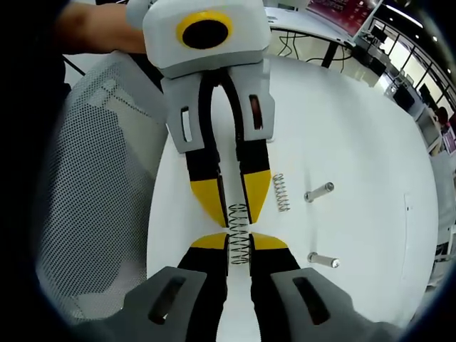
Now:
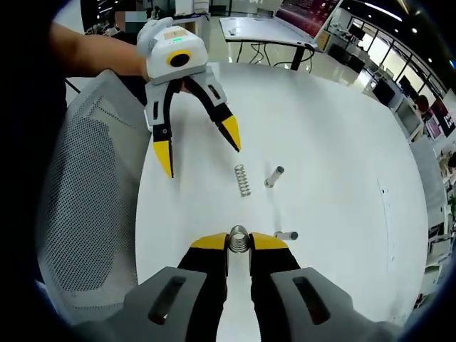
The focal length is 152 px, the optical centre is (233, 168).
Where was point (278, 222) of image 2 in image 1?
[315, 243]
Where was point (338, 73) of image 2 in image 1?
[360, 75]
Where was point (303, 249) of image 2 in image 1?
[332, 270]
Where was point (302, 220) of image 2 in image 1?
[338, 242]
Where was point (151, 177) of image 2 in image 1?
[169, 178]
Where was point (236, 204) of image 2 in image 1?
[272, 219]
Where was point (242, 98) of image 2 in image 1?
[279, 93]
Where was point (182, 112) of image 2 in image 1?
hidden
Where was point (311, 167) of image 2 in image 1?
[350, 180]
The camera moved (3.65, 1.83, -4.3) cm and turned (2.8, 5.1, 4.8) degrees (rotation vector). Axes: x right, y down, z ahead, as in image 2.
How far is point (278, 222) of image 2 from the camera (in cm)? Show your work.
In image 1: (315, 243)
Lens distortion: too large to triangulate
Depth ~ 22.3 cm
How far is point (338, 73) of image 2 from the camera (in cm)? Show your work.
In image 1: (360, 75)
Lens distortion: too large to triangulate
Depth ~ 240.8 cm
